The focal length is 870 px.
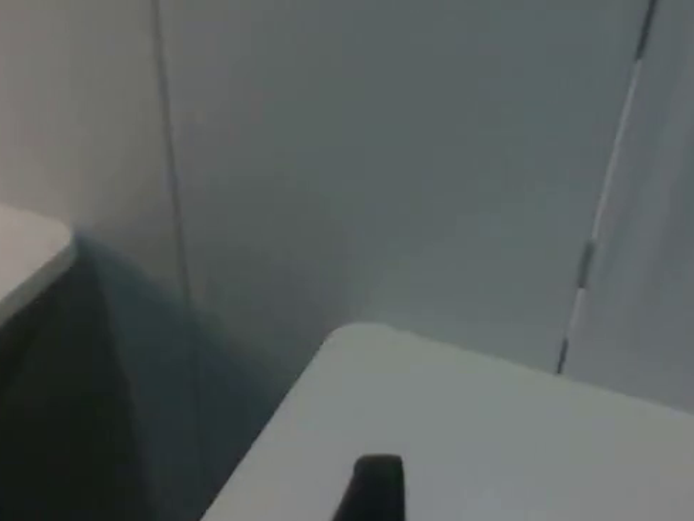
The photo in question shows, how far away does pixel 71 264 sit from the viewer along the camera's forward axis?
921mm

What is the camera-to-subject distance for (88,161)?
2.770 feet

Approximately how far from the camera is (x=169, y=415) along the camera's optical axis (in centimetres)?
102.2

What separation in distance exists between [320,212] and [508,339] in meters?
0.202

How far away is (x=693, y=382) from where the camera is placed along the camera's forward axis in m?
0.717

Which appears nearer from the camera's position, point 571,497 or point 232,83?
point 571,497

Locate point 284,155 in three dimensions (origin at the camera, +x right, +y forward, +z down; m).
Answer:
(-0.053, 0.749, -0.090)

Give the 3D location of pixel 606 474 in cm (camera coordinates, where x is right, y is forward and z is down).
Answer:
(20.5, 68.2, 16.9)

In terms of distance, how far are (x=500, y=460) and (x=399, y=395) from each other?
0.345 feet

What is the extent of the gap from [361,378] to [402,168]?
7.48 inches

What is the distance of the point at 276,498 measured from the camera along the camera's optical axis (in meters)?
0.658

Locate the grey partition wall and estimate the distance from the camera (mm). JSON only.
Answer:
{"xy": [408, 132], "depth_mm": 689}

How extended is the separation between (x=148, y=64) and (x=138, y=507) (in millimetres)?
645

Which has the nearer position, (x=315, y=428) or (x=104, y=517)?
(x=315, y=428)

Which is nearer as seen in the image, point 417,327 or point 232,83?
point 232,83

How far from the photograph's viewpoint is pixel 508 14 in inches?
23.84

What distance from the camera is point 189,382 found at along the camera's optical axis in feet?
3.199

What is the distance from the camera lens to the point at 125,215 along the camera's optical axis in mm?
866
